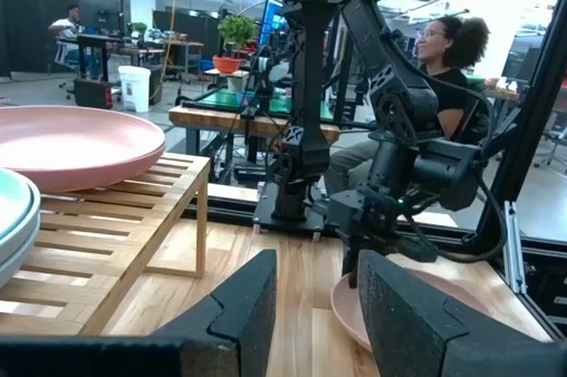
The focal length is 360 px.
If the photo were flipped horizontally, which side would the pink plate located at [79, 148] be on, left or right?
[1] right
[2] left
1
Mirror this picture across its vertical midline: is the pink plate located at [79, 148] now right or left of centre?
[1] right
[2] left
1
